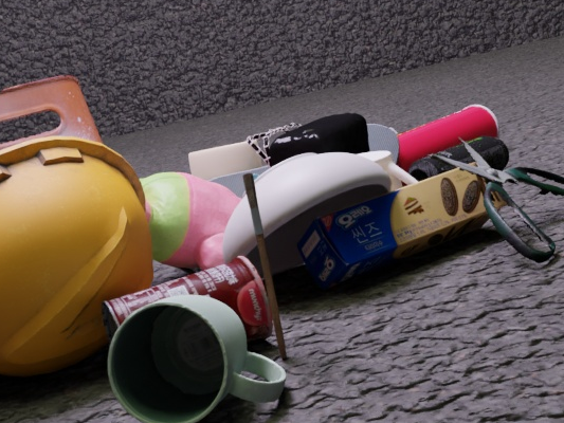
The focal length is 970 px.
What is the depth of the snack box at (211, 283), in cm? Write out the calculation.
Edges: (103, 303), (267, 302)
Physical size across the view ≈ 13.1 cm
Size in pixels = √((267 - 103)² + (303 - 302)²) = 164 px
Distance from the camera = focal length · physical size / size in pixels = 970 · 13.1 / 164 = 77.5 cm
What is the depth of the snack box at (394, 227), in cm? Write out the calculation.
Edges: (301, 257), (484, 188)
Physical size across the view ≈ 18.6 cm
Size in pixels = √((484 - 301)² + (257 - 188)²) = 196 px
Distance from the camera = focal length · physical size / size in pixels = 970 · 18.6 / 196 = 92.1 cm
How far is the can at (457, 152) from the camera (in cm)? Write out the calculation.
Edges: (410, 166), (509, 152)
Physical size across the view ≈ 12.0 cm
Size in pixels = √((509 - 410)² + (166 - 152)²) = 100 px
Distance from the camera = focal length · physical size / size in pixels = 970 · 12.0 / 100 = 116.4 cm
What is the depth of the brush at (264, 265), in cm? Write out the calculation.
Edges: (247, 172), (283, 360)
Physical size across the view ≈ 14.5 cm
Size in pixels = √((283 - 247)² + (360 - 172)²) = 191 px
Distance from the camera = focal length · physical size / size in pixels = 970 · 14.5 / 191 = 73.6 cm
